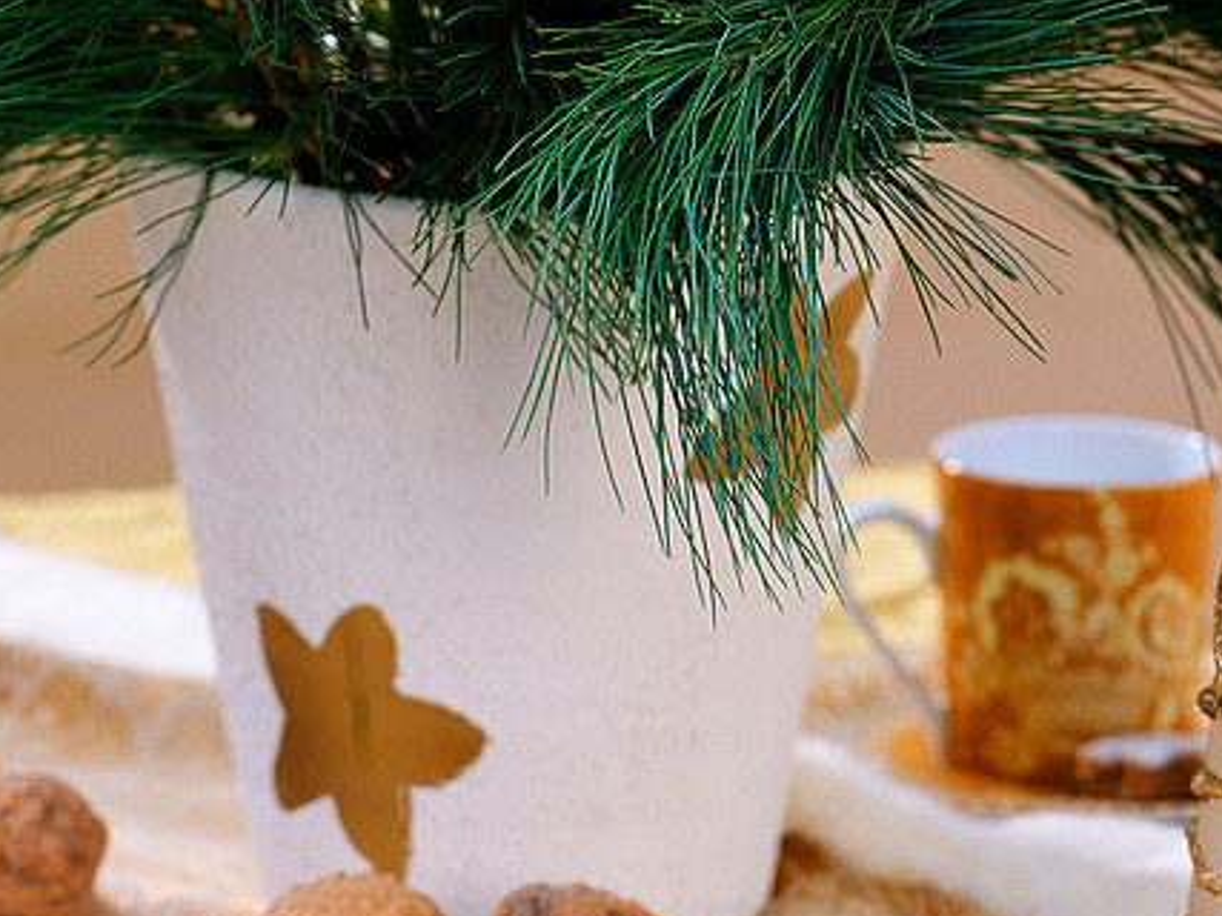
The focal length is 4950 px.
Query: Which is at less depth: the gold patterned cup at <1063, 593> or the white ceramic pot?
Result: the white ceramic pot
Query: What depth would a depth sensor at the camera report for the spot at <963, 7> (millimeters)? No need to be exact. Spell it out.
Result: seven hundred eighty-one millimetres
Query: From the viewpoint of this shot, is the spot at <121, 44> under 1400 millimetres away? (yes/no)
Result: yes
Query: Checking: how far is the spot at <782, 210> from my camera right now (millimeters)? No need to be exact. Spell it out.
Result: seven hundred forty-eight millimetres
